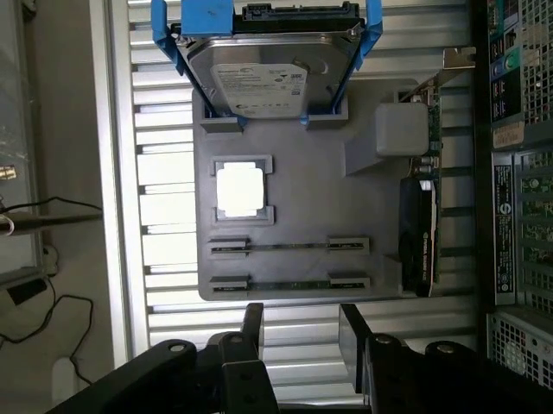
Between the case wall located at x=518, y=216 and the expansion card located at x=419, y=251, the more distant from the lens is the case wall.
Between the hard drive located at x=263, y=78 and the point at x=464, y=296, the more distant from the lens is the point at x=464, y=296.
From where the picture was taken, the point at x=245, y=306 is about 13 inches away.
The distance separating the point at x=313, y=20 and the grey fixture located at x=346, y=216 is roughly 7 inches.
